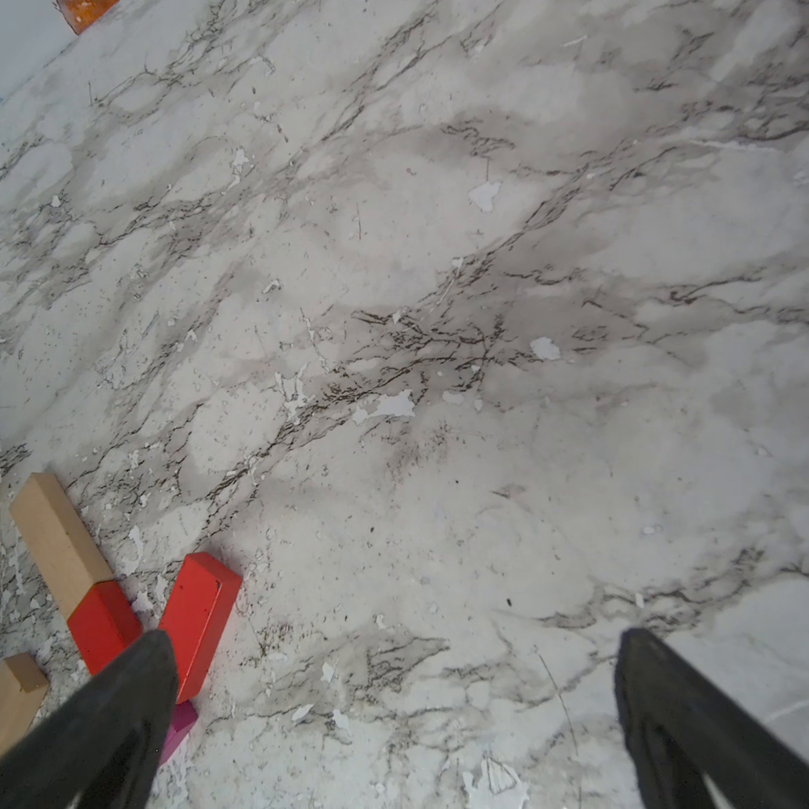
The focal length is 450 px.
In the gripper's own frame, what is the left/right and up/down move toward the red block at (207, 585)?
8.9 cm left / 9.0 cm down
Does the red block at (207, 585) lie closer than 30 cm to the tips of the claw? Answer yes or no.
yes
